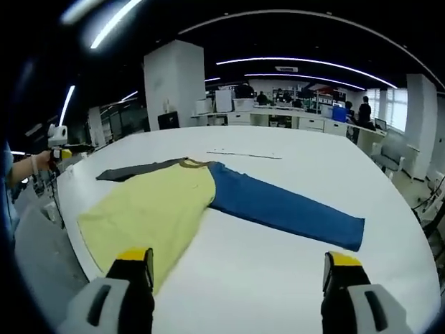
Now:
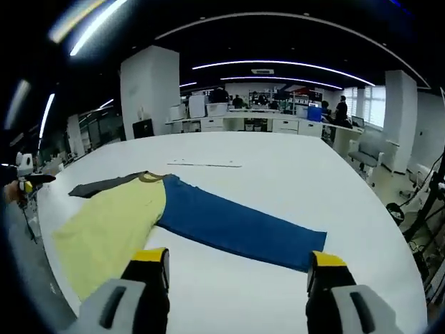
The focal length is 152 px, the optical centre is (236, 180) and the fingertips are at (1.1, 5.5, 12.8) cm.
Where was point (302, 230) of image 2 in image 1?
[345, 216]
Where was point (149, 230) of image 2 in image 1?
[201, 211]
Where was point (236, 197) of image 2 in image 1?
[284, 184]
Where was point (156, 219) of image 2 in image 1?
[209, 201]
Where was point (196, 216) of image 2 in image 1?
[250, 199]
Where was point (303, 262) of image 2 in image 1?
[349, 242]
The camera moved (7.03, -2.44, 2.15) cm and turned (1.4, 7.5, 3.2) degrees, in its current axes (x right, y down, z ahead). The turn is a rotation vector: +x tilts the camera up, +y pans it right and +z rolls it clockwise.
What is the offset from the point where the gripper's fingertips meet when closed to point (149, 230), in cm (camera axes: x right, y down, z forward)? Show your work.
Same point in image 1: (201, 211)
Lens distortion: too large to triangulate
Depth ≈ 25.3 cm
Right of the camera ≈ -17.1 cm
Down from the camera ≈ 9.8 cm
Offset = (right, down, depth) − fingertips = (-17.1, 9.8, 25.3) − (1.1, 5.5, 12.8) = (-18.2, 4.3, 12.5) cm
Between the fingers? no
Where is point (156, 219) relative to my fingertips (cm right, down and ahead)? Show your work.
Same point in image 1: (209, 201)
Lens distortion: too large to triangulate
Depth ≈ 27.8 cm
Right of the camera ≈ -16.5 cm
Down from the camera ≈ 8.1 cm
Offset = (right, down, depth) − fingertips = (-16.5, 8.1, 27.8) − (1.1, 5.5, 12.8) = (-17.6, 2.6, 15.0) cm
Between the fingers? no
